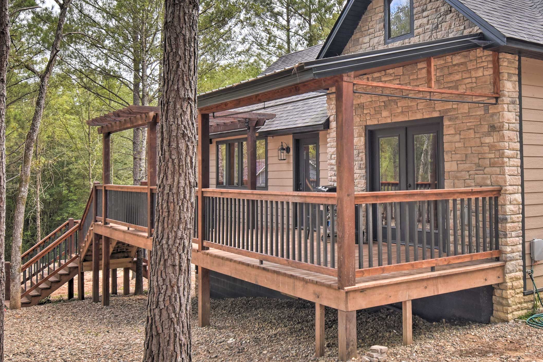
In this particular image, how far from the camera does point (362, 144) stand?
9.59 meters

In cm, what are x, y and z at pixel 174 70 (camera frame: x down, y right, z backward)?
(-106, -89, -490)

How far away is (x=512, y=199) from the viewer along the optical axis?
261 inches

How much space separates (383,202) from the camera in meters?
6.11

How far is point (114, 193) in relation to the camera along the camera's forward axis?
502 inches

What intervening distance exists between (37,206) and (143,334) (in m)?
17.0

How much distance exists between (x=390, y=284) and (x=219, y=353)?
9.40ft

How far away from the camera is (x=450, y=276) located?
249 inches

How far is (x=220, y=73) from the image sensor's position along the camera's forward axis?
19.8 meters

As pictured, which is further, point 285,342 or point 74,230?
point 74,230

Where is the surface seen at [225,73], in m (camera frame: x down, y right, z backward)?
(-4.26, -1.75, -20.08)

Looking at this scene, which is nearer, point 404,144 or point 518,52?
point 518,52

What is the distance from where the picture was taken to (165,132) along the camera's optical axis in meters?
5.04

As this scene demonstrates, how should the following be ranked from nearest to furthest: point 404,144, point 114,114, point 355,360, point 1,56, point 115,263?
point 355,360 < point 1,56 < point 404,144 < point 114,114 < point 115,263

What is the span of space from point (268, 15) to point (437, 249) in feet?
60.3

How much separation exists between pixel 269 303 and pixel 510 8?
7.11 metres

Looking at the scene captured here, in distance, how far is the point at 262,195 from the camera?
7.25 meters

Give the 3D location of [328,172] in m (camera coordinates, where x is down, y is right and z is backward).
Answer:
(-0.20, 1.38, -11.92)

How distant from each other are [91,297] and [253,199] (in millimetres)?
9490

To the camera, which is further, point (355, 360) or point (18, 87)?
point (18, 87)

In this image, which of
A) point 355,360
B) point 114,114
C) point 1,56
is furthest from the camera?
point 114,114

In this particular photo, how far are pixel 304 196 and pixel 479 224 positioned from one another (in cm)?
254

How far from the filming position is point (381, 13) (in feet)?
31.3
